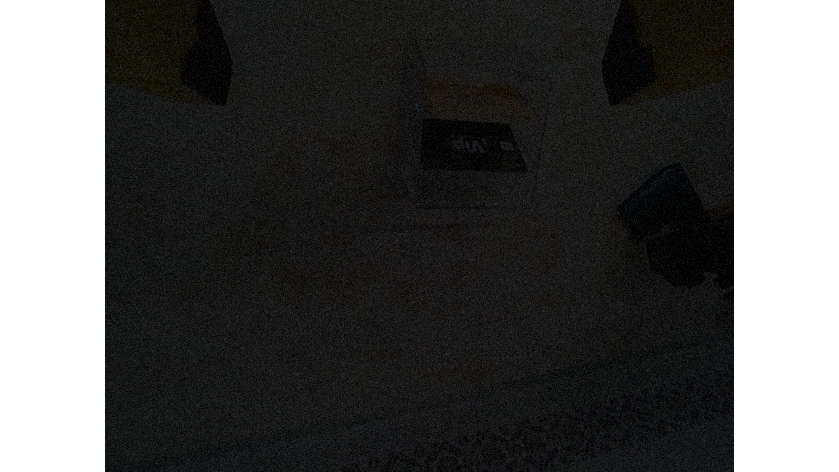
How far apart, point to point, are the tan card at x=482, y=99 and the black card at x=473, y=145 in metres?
0.035

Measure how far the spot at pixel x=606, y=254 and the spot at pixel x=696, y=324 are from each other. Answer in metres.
0.284

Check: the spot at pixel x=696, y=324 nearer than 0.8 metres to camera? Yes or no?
Yes.

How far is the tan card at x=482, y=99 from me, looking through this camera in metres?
0.297

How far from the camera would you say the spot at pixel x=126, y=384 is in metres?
0.371

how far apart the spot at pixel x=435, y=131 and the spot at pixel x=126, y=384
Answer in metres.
0.380

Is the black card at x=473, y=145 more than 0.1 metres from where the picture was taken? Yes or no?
Yes.

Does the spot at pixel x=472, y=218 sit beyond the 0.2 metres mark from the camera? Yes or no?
Yes.

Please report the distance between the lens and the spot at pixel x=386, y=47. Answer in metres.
0.289

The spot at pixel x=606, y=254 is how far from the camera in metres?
0.468

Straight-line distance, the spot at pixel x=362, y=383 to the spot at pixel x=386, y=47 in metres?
0.364

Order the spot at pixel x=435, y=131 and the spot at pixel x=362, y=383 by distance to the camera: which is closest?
spot at pixel x=435, y=131

